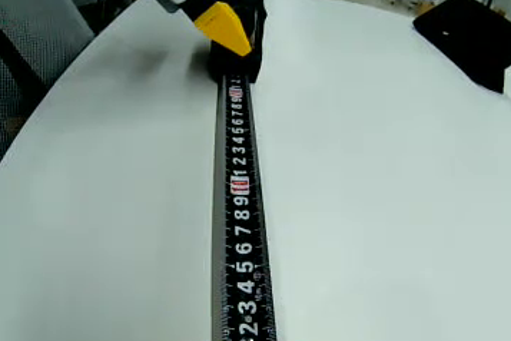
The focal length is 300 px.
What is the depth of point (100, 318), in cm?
12.3
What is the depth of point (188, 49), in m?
0.290
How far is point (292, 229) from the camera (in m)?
0.164
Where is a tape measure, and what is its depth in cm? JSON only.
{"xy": [246, 301], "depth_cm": 12.0}
